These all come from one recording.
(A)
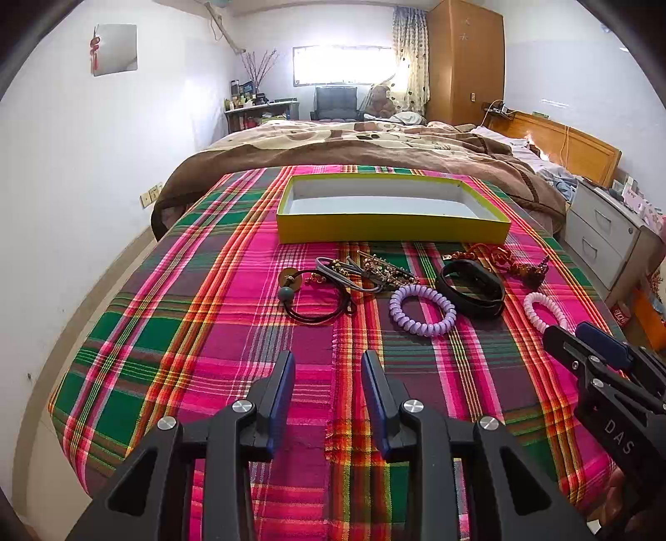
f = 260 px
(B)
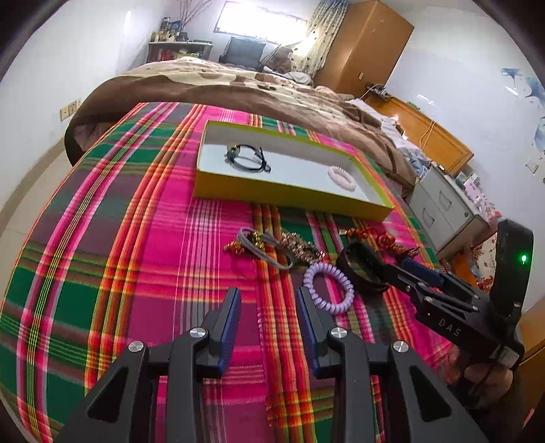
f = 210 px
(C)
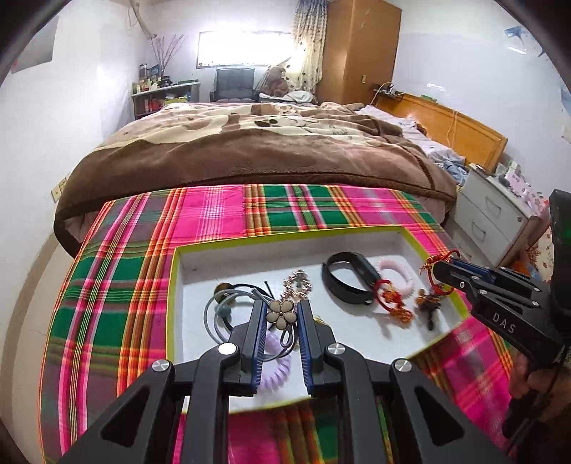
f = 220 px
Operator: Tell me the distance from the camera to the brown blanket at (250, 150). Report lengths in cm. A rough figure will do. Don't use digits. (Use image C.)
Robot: sixty-four centimetres
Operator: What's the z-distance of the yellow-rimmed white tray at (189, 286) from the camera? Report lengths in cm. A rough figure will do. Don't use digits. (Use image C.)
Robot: twenty centimetres
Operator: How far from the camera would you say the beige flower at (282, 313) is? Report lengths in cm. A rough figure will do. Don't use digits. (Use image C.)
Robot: twelve centimetres
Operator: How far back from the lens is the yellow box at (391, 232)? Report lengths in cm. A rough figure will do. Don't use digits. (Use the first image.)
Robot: twenty-six centimetres
